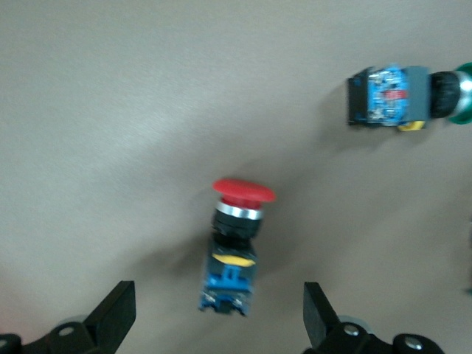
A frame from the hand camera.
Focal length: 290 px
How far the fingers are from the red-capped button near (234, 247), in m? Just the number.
0.025
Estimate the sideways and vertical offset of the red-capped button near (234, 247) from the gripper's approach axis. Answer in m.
right: 0.008 and up: 0.022
